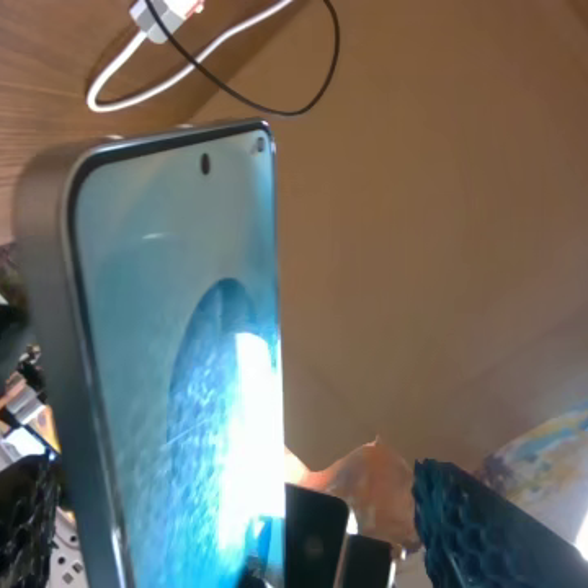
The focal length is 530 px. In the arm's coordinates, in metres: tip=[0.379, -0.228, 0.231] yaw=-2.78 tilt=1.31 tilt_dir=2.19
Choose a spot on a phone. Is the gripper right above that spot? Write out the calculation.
Phone: pixel (149, 244)
Spot straight below the gripper: (207, 446)
Gap right in the picture ≈ 0.019 m (measured parallel to the ground, though from here the point appears left of the landing spot)
Gap up in the picture ≈ 0.017 m
Picture right, in the arm's axes = (cos(yaw), sin(yaw)) = (cos(-2.78), sin(-2.78)) = (-0.935, -0.354)
Picture up, in the arm's axes = (-sin(yaw), cos(yaw)) = (0.354, -0.935)
Move = gap right * picture right + gap up * picture up = 0.019 * (-0.935, -0.354) + 0.017 * (0.354, -0.935) = (-0.012, -0.023) m
New position = tip + move = (0.379, -0.228) + (-0.012, -0.023) = (0.367, -0.251) m
Distance to move = sqrt((-0.012)^2 + (-0.023)^2) = 0.026 m
Lined up (within 0.02 m)? 0.026 >= 0.02, so no
